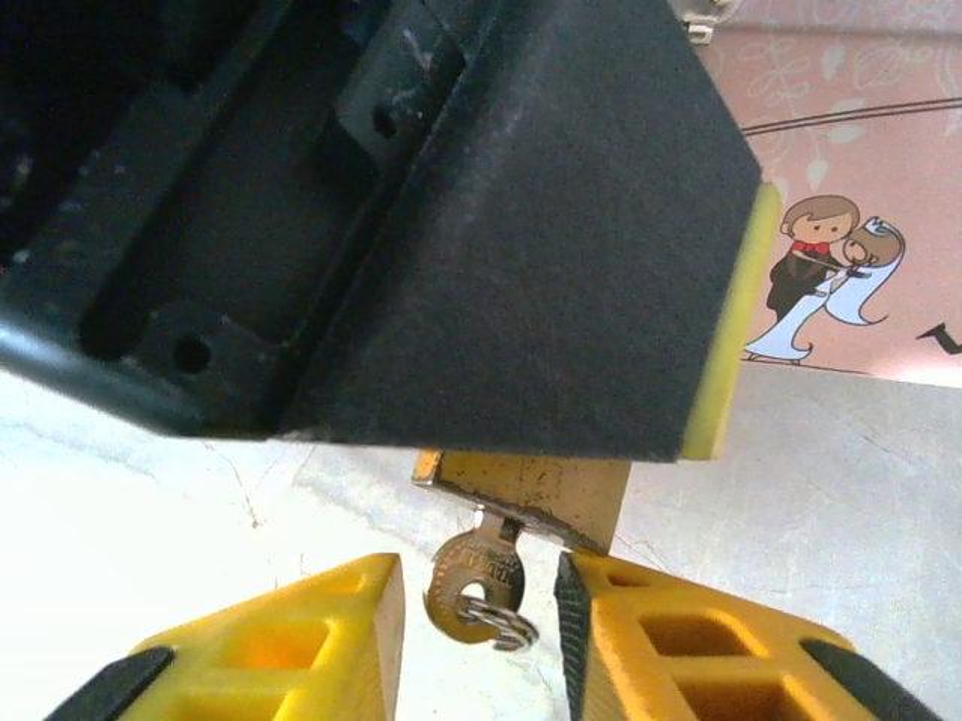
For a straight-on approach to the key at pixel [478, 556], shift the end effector 1 mm to the left and 17 mm up.
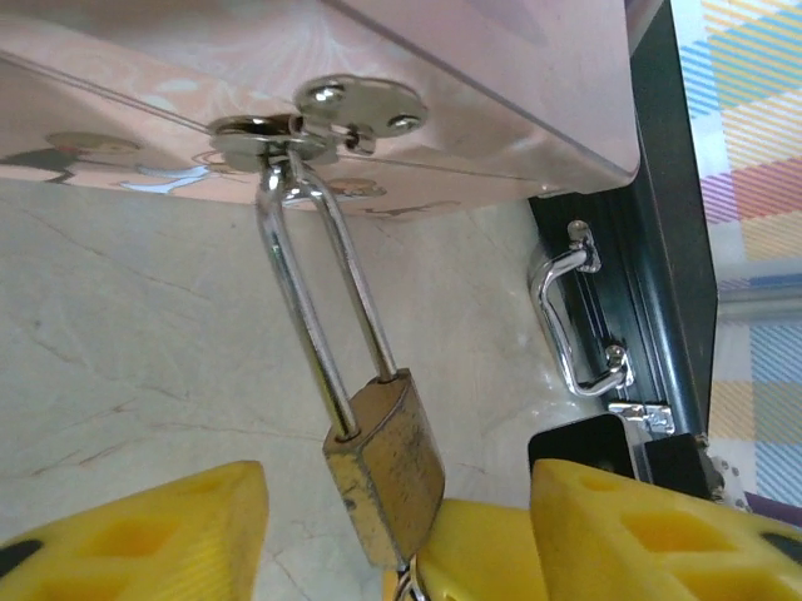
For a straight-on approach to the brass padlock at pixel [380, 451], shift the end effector 3 mm to the left and 10 mm up.
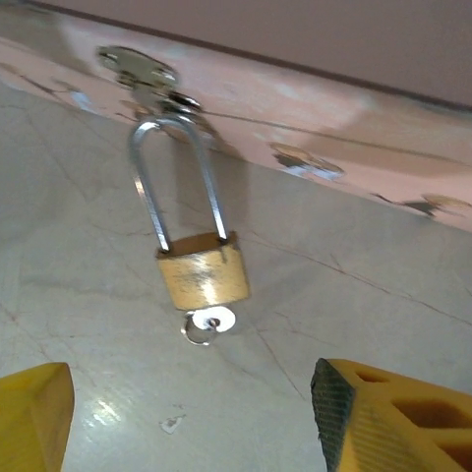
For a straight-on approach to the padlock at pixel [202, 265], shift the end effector 3 mm to the right and 4 mm up.
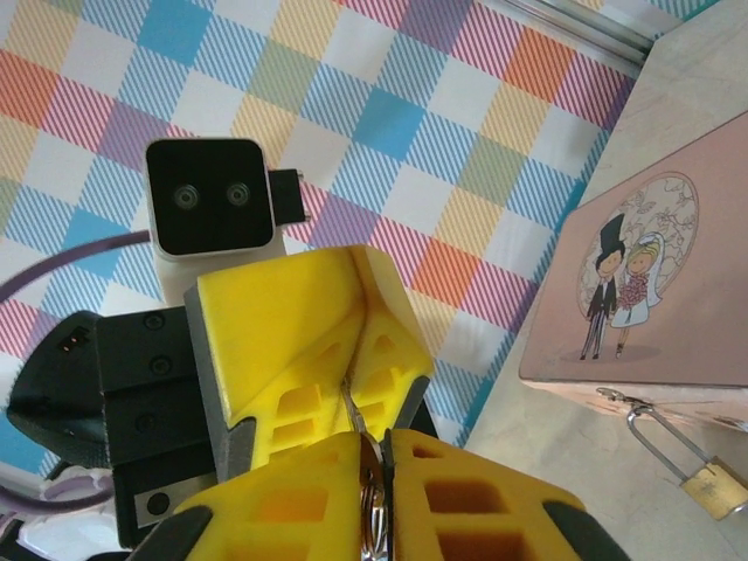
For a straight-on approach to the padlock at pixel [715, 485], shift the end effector 205 mm to the right and 156 mm down.
